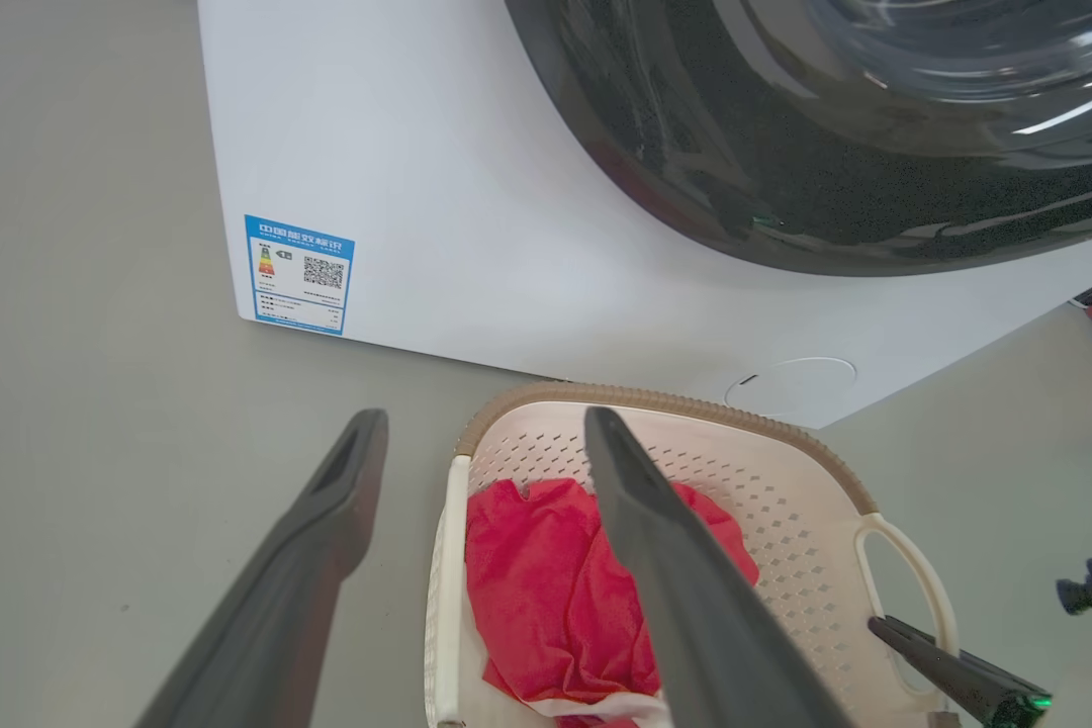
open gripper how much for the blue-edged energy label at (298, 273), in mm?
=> 74 mm
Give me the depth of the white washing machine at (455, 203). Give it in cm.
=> 32.9 cm
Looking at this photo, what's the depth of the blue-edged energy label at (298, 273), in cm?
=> 37.8 cm
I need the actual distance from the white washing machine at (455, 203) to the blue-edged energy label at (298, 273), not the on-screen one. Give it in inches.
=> 5.4 in
